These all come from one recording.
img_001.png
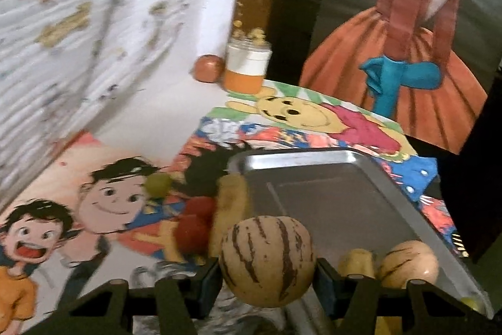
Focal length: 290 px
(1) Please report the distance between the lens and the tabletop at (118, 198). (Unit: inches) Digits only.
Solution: 10
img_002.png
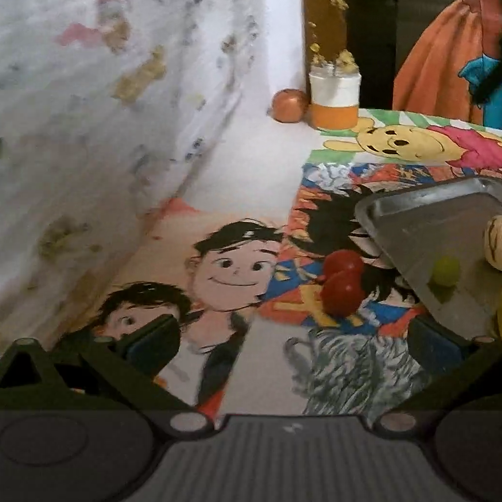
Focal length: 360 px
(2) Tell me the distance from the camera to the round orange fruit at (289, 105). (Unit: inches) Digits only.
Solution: 23
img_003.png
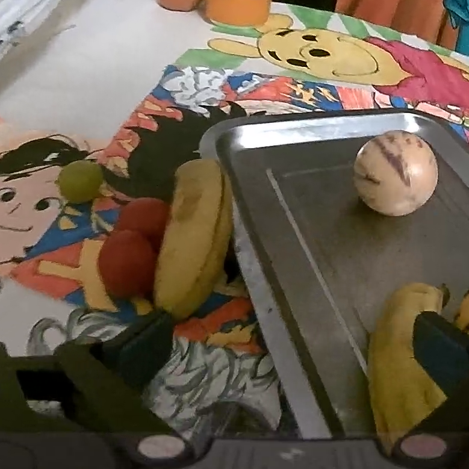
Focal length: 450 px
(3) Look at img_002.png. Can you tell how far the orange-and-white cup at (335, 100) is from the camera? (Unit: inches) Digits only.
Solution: 21
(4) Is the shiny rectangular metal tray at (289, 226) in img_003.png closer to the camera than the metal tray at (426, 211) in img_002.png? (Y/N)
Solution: Y
